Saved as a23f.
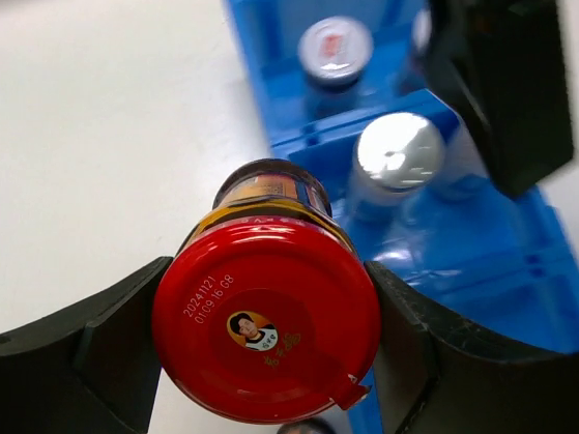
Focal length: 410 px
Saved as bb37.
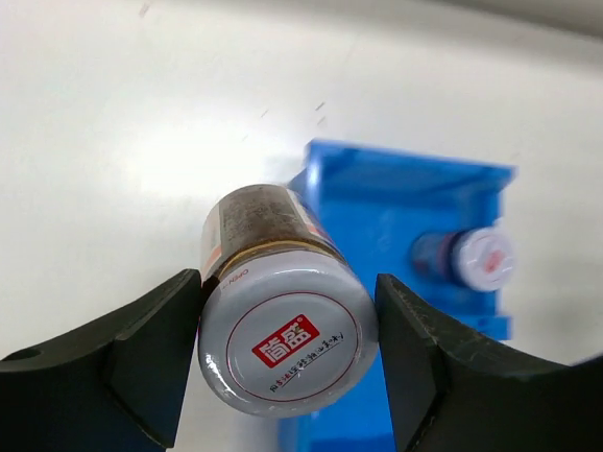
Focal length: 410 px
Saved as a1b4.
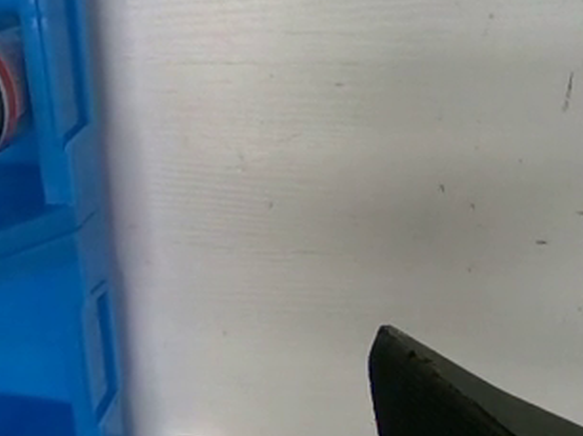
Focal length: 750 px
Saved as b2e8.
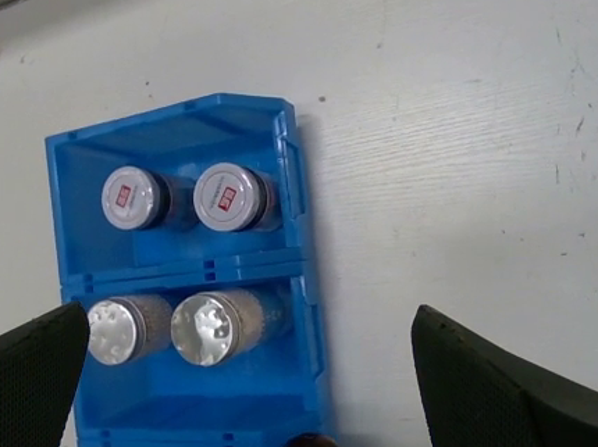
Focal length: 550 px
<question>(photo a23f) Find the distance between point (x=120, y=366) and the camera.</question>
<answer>The camera is 99 mm from point (x=120, y=366).</answer>
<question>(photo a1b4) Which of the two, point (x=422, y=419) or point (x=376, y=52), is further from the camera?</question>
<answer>That's point (x=376, y=52).</answer>
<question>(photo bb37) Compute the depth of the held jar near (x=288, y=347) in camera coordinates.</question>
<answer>The held jar near (x=288, y=347) sits about 128 mm away.</answer>
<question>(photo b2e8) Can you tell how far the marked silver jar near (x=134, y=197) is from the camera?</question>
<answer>The depth is 514 mm.</answer>
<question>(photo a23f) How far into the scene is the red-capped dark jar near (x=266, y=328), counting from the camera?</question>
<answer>It's 109 mm away.</answer>
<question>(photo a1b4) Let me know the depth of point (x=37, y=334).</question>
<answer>It's 428 mm away.</answer>
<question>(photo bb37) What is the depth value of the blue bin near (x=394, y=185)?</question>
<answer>Somewhere near 438 mm.</answer>
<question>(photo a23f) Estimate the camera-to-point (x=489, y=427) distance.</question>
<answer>59 mm or so.</answer>
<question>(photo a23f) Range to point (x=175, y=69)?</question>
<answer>Approximately 477 mm.</answer>
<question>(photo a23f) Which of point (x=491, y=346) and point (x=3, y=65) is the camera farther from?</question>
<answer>Probably point (x=3, y=65).</answer>
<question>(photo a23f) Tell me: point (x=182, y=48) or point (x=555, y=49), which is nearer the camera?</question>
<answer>Point (x=555, y=49), it seems.</answer>
